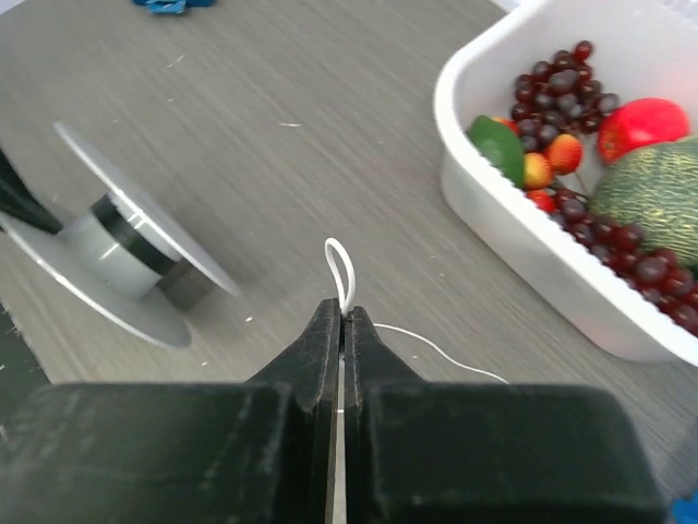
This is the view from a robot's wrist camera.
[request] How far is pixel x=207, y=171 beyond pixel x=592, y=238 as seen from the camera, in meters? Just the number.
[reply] 0.154
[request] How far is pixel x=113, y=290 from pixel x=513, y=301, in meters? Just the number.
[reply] 0.368
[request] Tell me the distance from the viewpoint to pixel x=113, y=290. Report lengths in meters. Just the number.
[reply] 0.324
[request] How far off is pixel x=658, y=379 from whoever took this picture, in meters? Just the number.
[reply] 0.410
